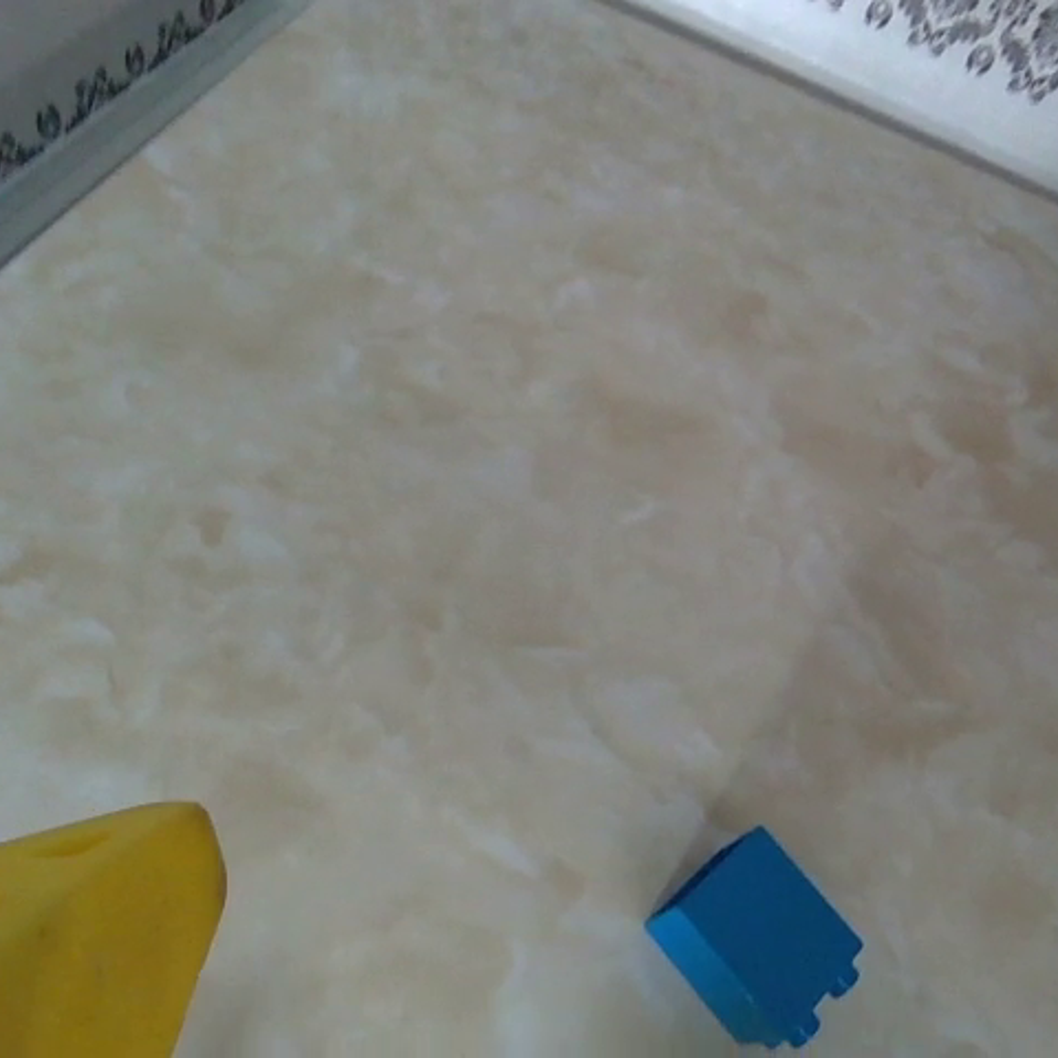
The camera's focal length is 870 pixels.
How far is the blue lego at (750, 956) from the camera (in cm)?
22.6
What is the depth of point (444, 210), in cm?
35.6
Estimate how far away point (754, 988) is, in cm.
20.2
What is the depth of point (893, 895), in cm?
25.5
